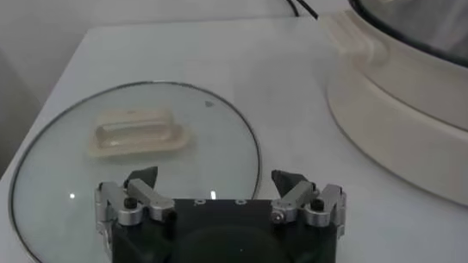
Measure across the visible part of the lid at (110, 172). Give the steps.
True span ≈ 28.0 cm
Opposite edges: (10, 217), (242, 115)
Span in the image = √((242 - 10)² + (217 - 115)²) = 253 px
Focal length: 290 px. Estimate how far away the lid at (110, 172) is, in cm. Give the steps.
Depth = focal length · true span / span in the image = 290 · 28.0 / 253 = 32.1 cm
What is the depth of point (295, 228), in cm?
14.1
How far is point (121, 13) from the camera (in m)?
0.58
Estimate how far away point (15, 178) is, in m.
0.32
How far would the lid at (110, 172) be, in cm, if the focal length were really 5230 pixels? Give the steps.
Depth = focal length · true span / span in the image = 5230 · 28.0 / 253 = 578.8 cm
